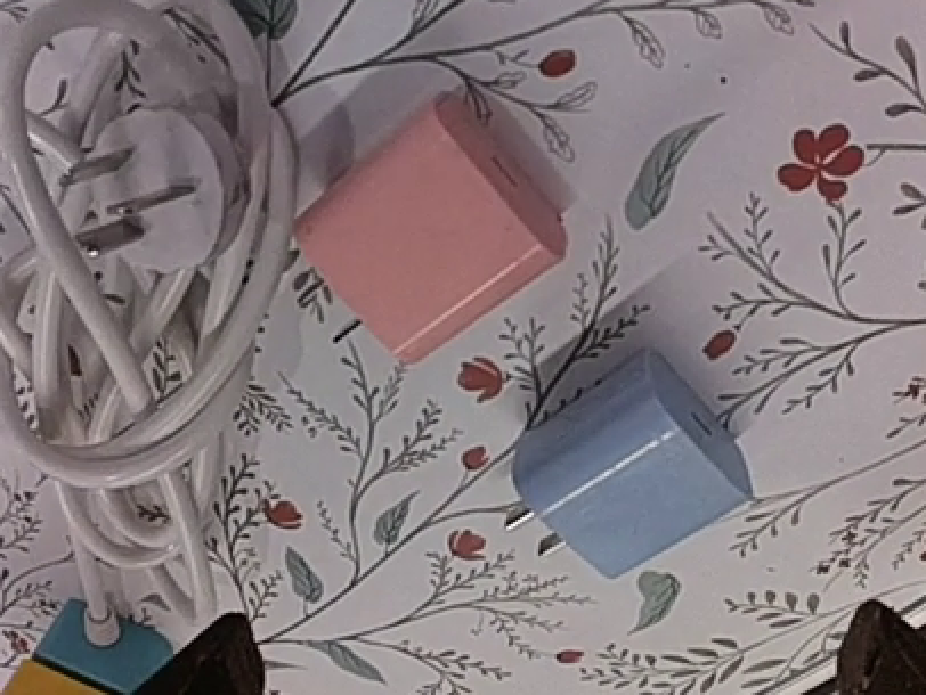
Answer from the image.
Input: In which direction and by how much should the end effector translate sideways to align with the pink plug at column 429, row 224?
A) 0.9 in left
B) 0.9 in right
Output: A
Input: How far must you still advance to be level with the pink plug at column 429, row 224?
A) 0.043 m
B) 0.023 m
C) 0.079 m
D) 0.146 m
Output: C
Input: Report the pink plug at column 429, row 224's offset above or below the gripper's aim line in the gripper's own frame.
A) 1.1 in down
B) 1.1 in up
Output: B
